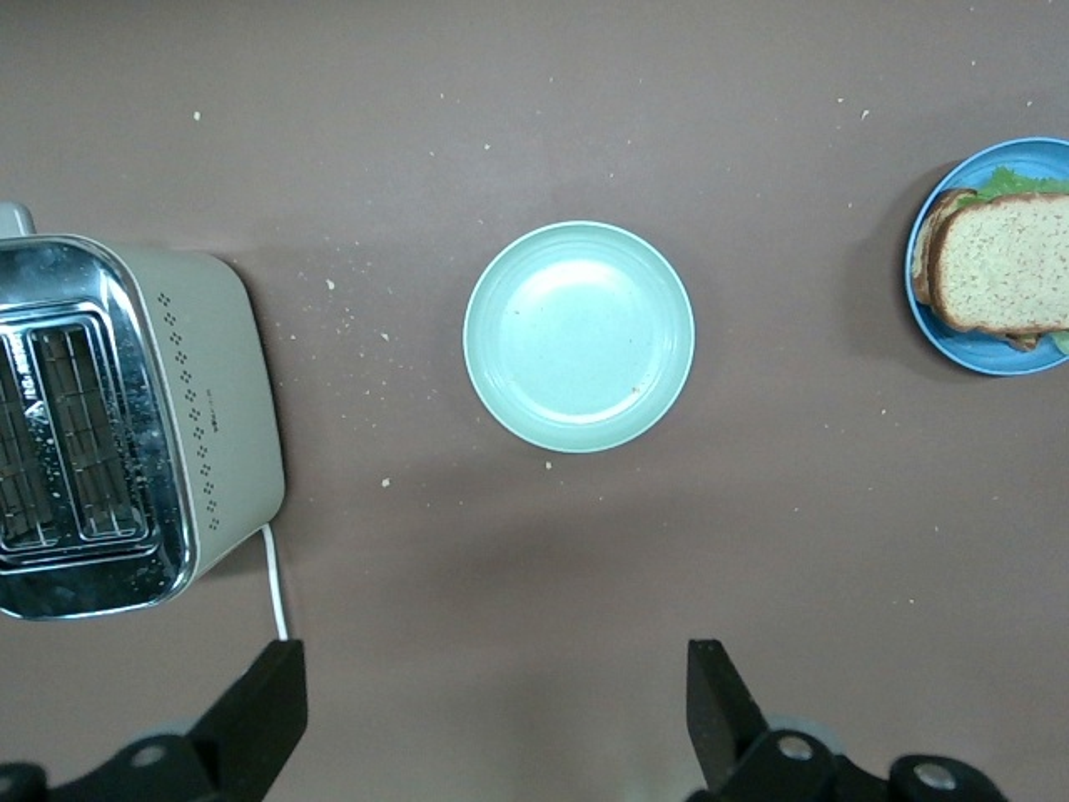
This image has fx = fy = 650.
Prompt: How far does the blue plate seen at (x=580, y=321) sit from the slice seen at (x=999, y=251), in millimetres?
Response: 340 millimetres

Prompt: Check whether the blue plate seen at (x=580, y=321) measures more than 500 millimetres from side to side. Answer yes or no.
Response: No

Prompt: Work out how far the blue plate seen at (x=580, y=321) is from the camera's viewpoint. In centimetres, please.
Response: 57.0 centimetres

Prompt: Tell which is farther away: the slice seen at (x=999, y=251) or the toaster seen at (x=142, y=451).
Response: The slice

